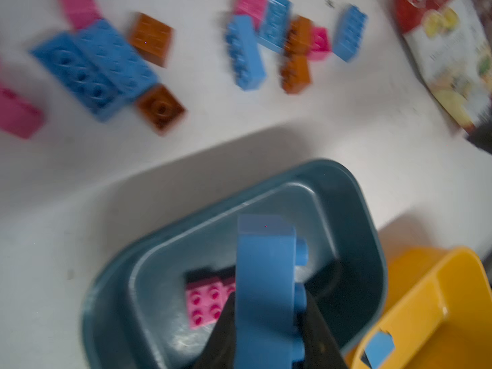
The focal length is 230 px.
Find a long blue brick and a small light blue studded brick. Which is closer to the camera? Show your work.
Long blue brick: pixel (101, 43), depth ≈ 19.8 cm
Small light blue studded brick: pixel (347, 43), depth ≈ 30.4 cm
Comparison: 19.8 < 30.4
Answer: long blue brick
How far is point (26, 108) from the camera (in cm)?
17.2
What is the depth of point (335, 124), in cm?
31.1
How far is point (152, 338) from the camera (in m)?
0.203
